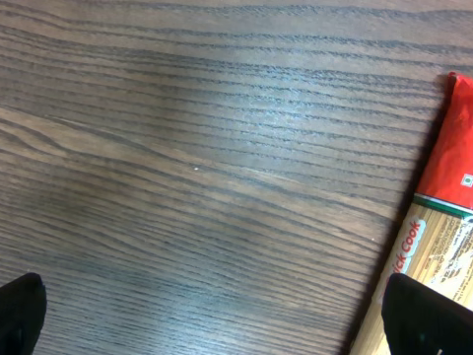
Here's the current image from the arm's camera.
Input: Compute the distance along the gripper's forward axis from the finger tips to the pasta package. Use millimeters.
Output: Roughly 63 mm.
Input: Is the pasta package left or right of the gripper, and by how much in millimeters?
Output: Right 131 mm.
